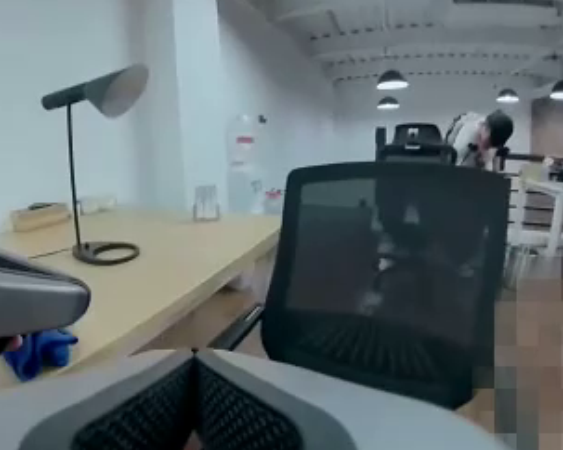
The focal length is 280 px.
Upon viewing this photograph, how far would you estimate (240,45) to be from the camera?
2557mm

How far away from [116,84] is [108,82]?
0.062 ft

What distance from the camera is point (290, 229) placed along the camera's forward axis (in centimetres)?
68.6

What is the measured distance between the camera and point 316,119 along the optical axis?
16.303 feet

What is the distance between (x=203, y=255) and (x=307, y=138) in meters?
4.21

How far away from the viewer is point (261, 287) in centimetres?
216.8

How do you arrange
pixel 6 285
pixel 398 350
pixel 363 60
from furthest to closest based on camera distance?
pixel 363 60, pixel 398 350, pixel 6 285

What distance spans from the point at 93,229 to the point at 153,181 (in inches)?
31.28

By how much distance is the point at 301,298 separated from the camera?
653 mm

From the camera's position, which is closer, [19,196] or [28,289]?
[28,289]

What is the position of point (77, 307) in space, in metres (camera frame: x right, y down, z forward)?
(-0.117, 0.051, 0.133)

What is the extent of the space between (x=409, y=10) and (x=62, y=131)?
445.1 cm

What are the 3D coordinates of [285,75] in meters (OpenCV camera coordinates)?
(0.126, -2.059, 3.673)

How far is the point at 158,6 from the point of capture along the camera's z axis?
4.361 ft

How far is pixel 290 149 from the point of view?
396.8 centimetres

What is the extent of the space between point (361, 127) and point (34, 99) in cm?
530.8

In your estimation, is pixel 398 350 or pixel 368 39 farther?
pixel 368 39

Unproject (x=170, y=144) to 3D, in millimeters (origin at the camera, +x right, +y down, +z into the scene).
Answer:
(-653, -492, 1549)

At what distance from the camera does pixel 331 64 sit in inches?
202.19

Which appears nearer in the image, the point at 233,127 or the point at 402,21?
the point at 233,127

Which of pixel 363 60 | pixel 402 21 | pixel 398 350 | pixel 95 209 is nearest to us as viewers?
pixel 398 350

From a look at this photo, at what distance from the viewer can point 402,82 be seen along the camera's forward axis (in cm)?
402.1

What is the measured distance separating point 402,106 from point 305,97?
1.85m
